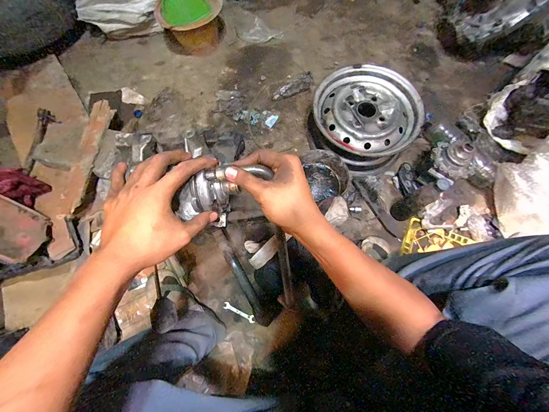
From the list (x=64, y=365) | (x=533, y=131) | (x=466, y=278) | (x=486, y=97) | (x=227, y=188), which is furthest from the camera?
(x=486, y=97)

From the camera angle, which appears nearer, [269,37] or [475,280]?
[475,280]

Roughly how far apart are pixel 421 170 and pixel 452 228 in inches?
8.34

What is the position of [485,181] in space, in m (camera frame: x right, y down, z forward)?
(0.670, -0.076, 0.776)

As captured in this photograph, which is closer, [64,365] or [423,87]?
[64,365]

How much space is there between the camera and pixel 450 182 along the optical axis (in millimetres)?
737

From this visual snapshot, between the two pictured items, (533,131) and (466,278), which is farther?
(533,131)

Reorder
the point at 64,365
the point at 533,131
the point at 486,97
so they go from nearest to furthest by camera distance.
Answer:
the point at 64,365 → the point at 533,131 → the point at 486,97

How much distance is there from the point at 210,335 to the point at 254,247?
26.0cm

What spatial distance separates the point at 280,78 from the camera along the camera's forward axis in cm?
101.0

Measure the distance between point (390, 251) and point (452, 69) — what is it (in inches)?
30.89

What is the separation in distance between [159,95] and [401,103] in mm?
912

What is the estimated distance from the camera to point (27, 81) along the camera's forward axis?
3.385 feet

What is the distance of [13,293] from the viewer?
0.70 meters

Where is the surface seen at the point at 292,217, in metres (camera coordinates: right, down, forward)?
(0.021, 0.014, 0.286)

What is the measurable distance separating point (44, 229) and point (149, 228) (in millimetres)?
781

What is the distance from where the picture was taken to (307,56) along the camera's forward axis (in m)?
1.12

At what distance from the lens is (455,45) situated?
0.94 metres

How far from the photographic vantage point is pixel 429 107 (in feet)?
3.28

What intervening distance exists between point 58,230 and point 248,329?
26.86 inches

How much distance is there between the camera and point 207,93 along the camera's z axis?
98.8 centimetres

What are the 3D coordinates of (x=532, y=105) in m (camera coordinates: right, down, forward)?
(0.765, -0.299, 0.723)

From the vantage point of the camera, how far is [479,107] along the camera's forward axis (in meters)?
0.87
